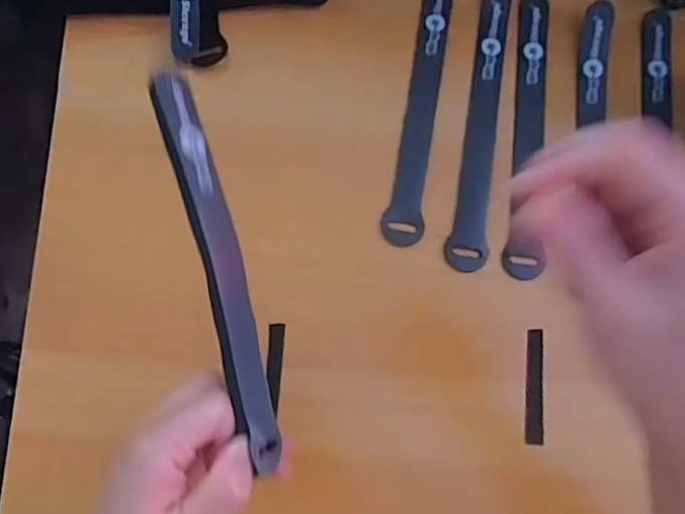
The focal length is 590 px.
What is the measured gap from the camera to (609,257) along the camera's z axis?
22.2 cm

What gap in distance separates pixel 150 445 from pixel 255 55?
11.45 inches

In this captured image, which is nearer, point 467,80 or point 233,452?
point 233,452

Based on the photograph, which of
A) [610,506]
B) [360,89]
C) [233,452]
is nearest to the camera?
[233,452]

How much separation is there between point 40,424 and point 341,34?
0.33 m

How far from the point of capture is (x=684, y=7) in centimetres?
48.1

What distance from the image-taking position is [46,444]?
32.7cm

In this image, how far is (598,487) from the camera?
1.214 feet

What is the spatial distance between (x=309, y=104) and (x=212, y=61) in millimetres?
72

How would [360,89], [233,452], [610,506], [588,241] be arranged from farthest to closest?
[360,89], [610,506], [233,452], [588,241]

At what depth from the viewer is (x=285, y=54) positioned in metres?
0.43

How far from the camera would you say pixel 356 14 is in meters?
0.45

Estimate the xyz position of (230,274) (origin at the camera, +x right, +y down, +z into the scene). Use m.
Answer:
(-0.053, 0.009, 0.270)

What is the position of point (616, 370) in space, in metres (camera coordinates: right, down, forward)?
(0.102, 0.045, 0.235)

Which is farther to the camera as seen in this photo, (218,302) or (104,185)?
(104,185)

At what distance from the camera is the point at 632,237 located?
224 millimetres

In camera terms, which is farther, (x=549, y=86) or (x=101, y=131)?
(x=549, y=86)

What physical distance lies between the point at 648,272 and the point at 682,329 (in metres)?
0.02

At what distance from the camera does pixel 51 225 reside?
36.3 centimetres

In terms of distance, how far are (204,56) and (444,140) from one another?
17.2 centimetres

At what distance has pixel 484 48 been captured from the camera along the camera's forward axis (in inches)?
17.63

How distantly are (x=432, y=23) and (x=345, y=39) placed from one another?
0.203 feet

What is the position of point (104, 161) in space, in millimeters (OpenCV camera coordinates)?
(-161, -63, 387)
